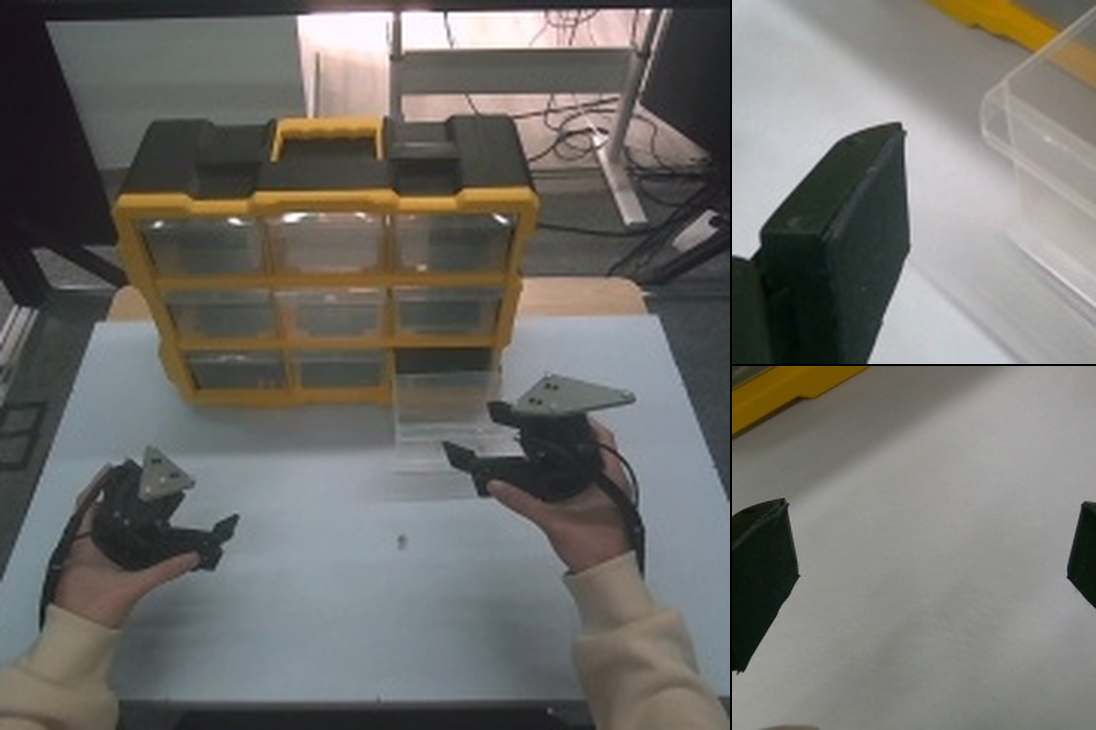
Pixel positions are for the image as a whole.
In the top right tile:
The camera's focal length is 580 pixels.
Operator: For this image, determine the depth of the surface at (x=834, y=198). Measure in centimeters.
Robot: It's 7.9 centimeters away.
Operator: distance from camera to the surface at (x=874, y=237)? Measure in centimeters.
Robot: Its depth is about 8.5 centimeters.
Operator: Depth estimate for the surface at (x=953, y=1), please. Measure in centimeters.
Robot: Somewhere near 35.8 centimeters.
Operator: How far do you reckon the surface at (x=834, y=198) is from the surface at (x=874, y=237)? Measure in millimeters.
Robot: They're about 10 millimeters apart.
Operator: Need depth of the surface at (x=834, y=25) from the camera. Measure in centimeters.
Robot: The depth is 38.9 centimeters.
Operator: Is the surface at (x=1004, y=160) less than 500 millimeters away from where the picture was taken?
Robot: yes
